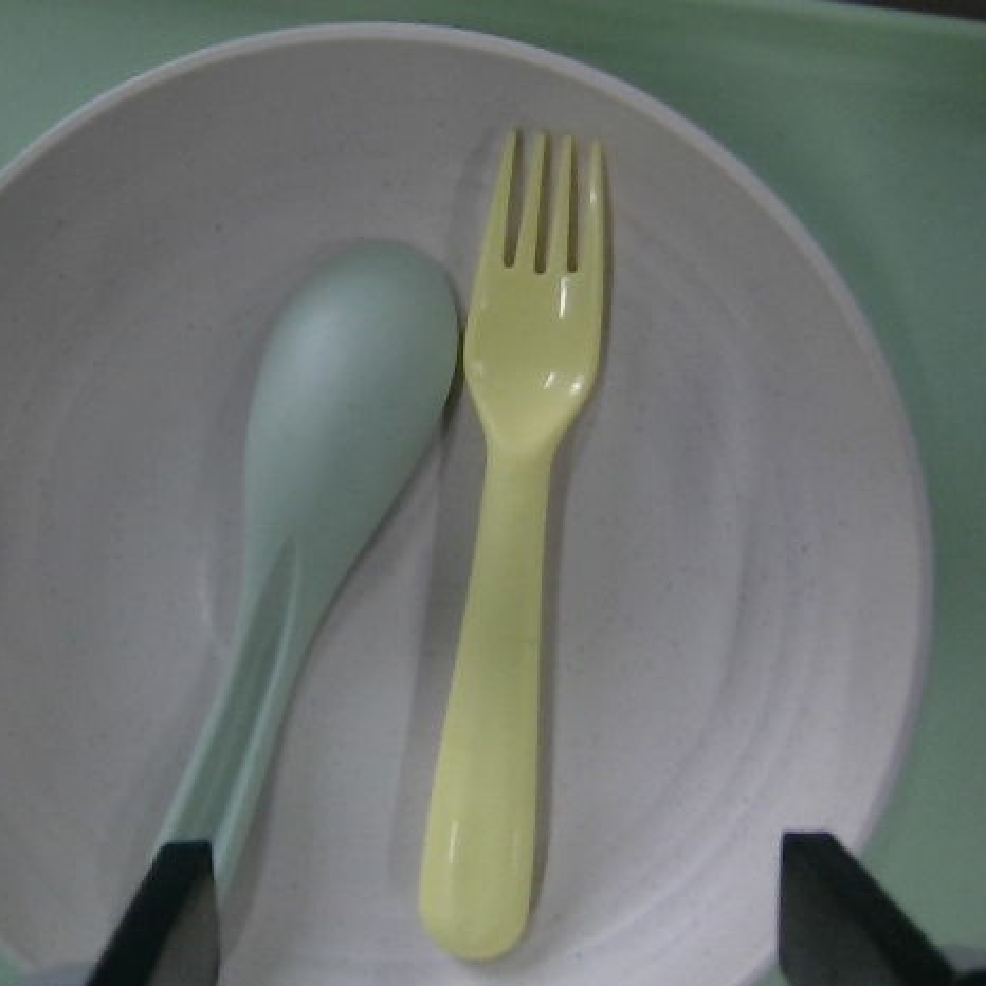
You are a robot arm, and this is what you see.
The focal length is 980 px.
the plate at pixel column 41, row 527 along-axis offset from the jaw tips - 4.4 cm
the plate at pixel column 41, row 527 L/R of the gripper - left
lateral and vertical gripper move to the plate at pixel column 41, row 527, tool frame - left 8.9 cm / up 5.0 cm
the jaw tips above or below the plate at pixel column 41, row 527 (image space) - below
